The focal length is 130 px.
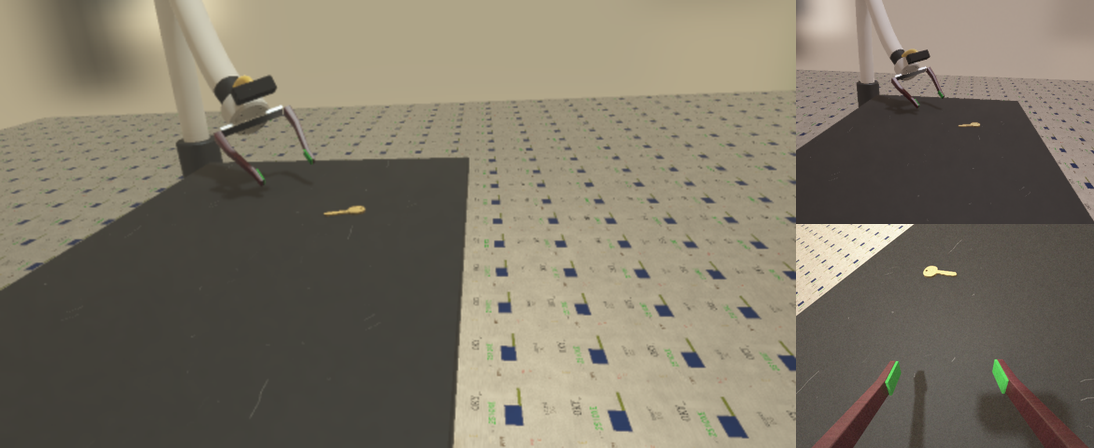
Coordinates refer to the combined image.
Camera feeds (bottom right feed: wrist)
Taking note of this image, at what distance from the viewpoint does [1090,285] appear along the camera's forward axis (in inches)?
6.10

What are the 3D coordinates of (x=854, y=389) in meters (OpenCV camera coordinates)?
(-0.107, 0.063, 0.158)

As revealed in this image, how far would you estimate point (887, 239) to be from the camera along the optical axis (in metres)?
1.604

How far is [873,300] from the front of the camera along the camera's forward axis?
0.714 ft

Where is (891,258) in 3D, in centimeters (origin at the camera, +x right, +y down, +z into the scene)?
(-10.4, -15.1, 25.9)

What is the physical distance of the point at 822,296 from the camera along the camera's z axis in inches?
9.81

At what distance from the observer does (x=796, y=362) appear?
0.193m

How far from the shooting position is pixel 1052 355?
132 millimetres

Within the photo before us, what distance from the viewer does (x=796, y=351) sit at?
0.203m

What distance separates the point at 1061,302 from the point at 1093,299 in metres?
0.032

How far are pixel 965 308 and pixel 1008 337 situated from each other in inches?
2.54

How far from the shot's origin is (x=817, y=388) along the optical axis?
0.168m

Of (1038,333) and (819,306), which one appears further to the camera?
(819,306)

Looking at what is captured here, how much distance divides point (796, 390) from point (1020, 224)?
1.381 feet

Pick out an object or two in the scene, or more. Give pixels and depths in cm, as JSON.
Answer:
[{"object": "key", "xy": [934, 271], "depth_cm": 21.3}]

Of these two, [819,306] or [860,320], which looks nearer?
[860,320]

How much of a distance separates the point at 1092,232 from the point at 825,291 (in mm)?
1909

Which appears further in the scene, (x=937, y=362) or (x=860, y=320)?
(x=860, y=320)
